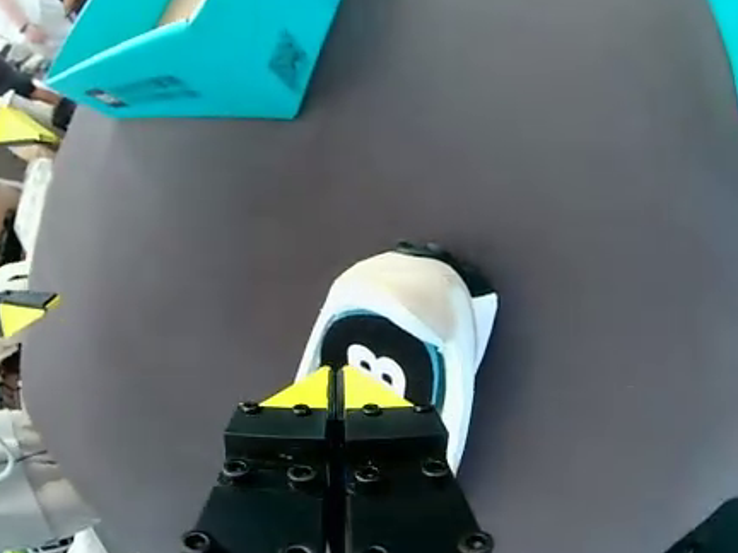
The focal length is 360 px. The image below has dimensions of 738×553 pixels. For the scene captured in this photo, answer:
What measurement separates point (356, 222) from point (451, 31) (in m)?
0.187

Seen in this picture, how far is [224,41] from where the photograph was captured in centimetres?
18.9

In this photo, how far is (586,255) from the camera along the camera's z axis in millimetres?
211

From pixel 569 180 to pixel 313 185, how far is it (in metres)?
0.197

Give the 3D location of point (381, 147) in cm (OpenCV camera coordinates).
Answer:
(1.1, -9.9, 26.4)

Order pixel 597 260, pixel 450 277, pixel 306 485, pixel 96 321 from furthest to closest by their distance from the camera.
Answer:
pixel 96 321 > pixel 597 260 > pixel 450 277 > pixel 306 485

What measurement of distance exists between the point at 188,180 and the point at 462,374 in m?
0.326

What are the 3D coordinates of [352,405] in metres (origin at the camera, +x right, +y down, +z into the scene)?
(-0.004, 0.034, 0.091)

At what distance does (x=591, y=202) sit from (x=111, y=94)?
0.484m

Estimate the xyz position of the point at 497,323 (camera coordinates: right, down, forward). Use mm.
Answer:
(86, 32, 229)

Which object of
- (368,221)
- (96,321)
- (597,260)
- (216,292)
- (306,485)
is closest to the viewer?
(306,485)

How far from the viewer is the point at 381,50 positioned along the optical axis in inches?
10.64

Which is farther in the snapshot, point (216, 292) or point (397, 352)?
point (216, 292)

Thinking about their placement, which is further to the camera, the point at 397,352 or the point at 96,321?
the point at 96,321

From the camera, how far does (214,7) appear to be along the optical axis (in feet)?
0.548

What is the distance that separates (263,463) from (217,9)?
24.7cm

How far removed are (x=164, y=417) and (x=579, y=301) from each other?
393 millimetres

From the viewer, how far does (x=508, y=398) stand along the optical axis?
8.72 inches

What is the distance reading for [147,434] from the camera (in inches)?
12.90

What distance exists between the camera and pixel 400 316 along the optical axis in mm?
127

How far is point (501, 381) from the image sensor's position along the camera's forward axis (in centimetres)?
22.4

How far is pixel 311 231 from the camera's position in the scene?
27.8cm

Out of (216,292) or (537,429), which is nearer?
(537,429)
